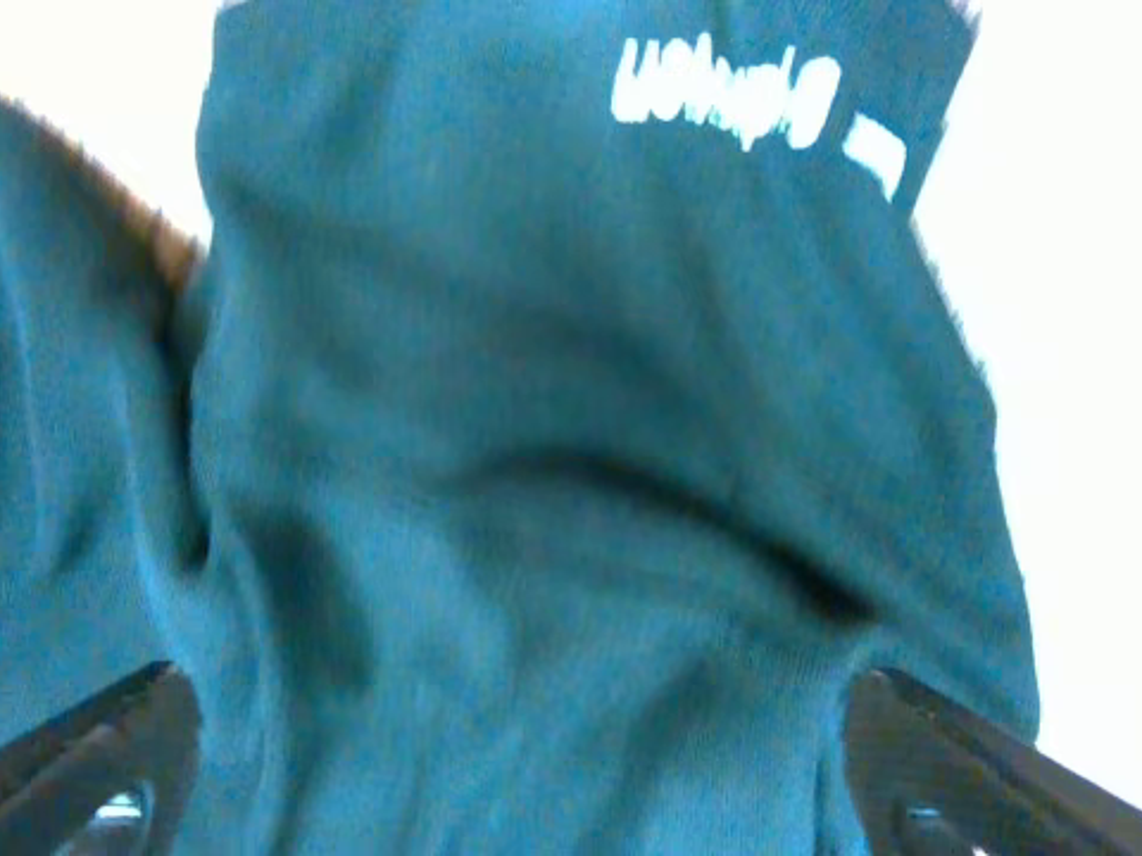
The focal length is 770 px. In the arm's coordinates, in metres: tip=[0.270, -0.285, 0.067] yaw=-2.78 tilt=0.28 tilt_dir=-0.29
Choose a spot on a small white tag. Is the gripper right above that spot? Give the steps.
Small white tag: pixel (876, 153)
Spot straight below the gripper: (601, 496)
Offset right in the image ≈ 0.048 m
Offset up in the image ≈ 0.071 m
Image right, in the arm's axes = (cos(yaw), sin(yaw)) = (cos(-2.78), sin(-2.78)) = (-0.935, -0.354)
Image up, in the arm's axes = (-sin(yaw), cos(yaw)) = (0.354, -0.935)
Move = offset right × image right + offset up × image up = 0.048 × (-0.935, -0.354) + 0.071 × (0.354, -0.935) = (-0.020, -0.083) m
Target = tip + move = (0.270, -0.285) + (-0.020, -0.083) = (0.250, -0.368) m
Distance to move = √((-0.020)² + (-0.083)²) = 0.085 m
Lined up (within 0.02 m)? 0.085 ≥ 0.02, so no
